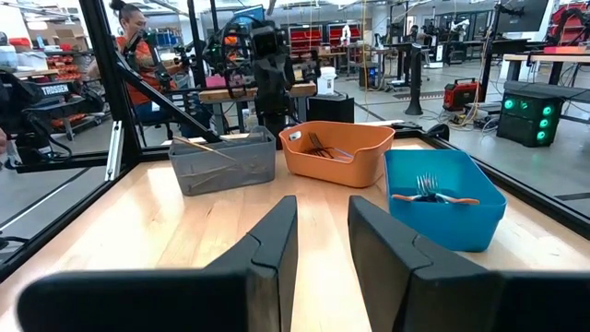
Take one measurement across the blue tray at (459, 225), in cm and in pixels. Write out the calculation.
Actual size ≈ 12.7 cm
Edge pixels: (389, 201), (505, 201)
Size in the image = 505 - 389 = 116 px
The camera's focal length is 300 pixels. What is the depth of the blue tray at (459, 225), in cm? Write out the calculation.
Distance from the camera = focal length * actual size / size in the image = 300 * 12.7 / 116 = 32.8 cm
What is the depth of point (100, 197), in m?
0.57
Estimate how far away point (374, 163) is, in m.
0.50
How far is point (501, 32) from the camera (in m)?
3.49
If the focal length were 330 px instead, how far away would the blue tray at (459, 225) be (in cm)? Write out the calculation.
Distance from the camera = focal length * actual size / size in the image = 330 * 12.7 / 116 = 36.1 cm
